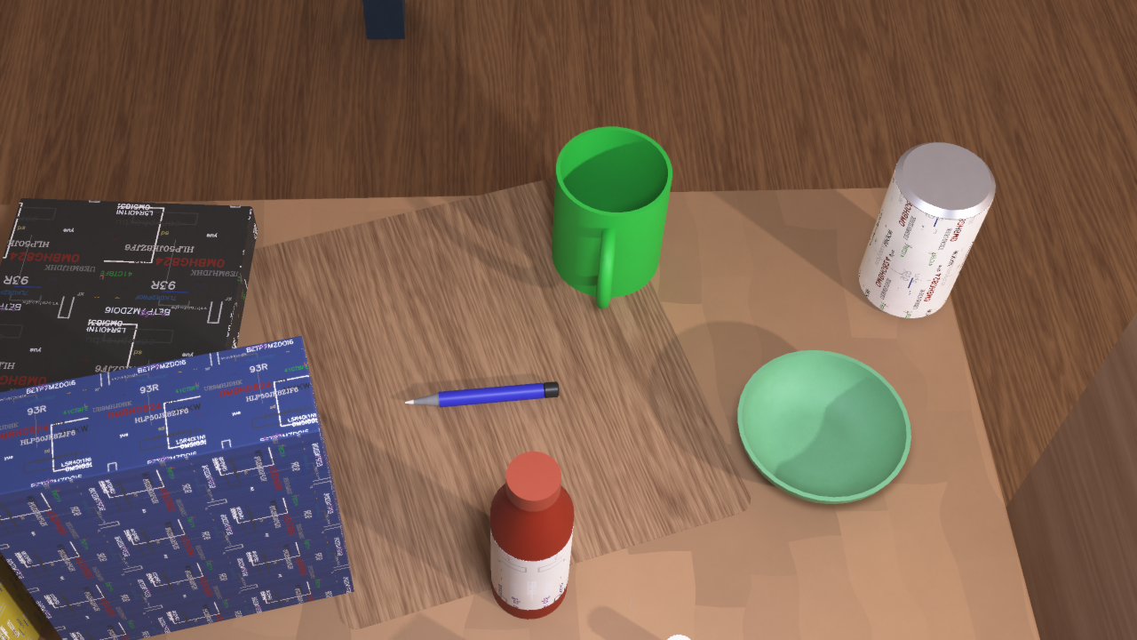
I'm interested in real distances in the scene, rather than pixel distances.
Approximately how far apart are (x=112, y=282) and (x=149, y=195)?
4.378ft

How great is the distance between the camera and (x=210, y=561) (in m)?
0.772

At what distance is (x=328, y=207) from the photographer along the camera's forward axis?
102.3 cm

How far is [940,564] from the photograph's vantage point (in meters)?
0.880

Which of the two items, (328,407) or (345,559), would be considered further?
(328,407)

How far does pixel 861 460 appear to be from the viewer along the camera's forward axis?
915mm

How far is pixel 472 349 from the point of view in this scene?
957 mm

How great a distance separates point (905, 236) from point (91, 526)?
0.540 m

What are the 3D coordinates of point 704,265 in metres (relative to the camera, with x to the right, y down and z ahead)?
(0.100, -0.040, 1.007)

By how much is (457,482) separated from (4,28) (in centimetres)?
187.3

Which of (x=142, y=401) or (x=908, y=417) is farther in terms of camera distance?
(x=908, y=417)

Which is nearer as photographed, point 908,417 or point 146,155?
point 908,417

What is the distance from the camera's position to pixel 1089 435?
1346 millimetres

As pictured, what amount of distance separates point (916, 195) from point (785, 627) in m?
0.289

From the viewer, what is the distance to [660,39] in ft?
8.078

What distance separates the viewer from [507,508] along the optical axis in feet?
2.485

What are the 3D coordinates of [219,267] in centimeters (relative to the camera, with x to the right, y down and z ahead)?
(-24.2, -3.7, 95.5)
